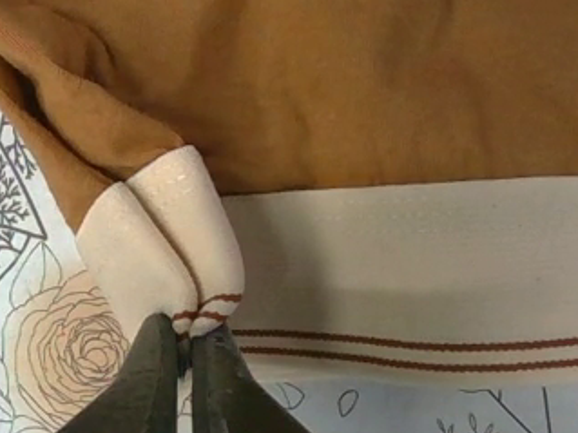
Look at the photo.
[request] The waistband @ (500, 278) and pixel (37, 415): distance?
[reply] 4.1 inches
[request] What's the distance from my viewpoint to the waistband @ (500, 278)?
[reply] 6.5 inches
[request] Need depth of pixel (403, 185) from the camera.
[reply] 6.4 inches
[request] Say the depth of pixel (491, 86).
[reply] 6.4 inches
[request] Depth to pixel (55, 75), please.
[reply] 5.7 inches
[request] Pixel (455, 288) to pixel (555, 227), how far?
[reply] 0.9 inches
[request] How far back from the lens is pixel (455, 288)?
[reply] 6.5 inches
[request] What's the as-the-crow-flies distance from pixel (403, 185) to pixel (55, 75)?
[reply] 2.8 inches
